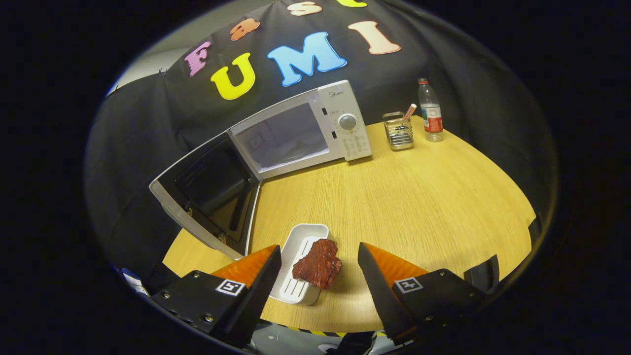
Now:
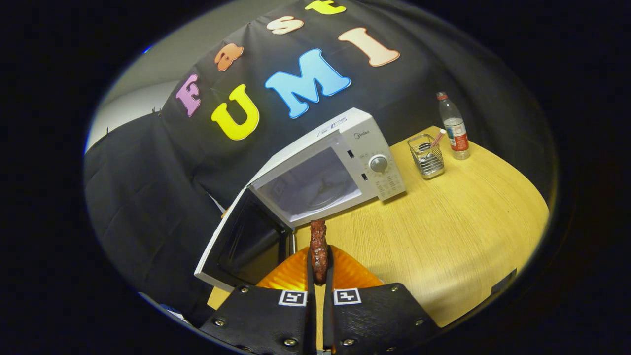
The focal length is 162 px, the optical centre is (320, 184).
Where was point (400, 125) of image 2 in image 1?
[383, 106]
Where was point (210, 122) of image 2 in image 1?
[208, 82]
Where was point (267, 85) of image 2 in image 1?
[269, 55]
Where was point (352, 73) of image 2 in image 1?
[350, 56]
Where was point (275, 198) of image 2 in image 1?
[250, 149]
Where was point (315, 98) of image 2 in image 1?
[310, 72]
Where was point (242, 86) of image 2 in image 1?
[247, 54]
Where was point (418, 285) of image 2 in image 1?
[367, 237]
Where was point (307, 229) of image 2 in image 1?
[274, 182]
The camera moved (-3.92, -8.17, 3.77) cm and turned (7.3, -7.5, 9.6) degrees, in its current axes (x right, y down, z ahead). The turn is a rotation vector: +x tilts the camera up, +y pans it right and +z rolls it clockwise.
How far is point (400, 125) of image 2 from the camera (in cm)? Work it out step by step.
Match in image 1: (383, 106)
Lens distortion: too large to triangulate
Estimated depth ≈ 58.9 cm
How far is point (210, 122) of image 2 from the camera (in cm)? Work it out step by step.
Match in image 1: (208, 82)
Lens distortion: too large to triangulate
Estimated depth ≈ 75.6 cm
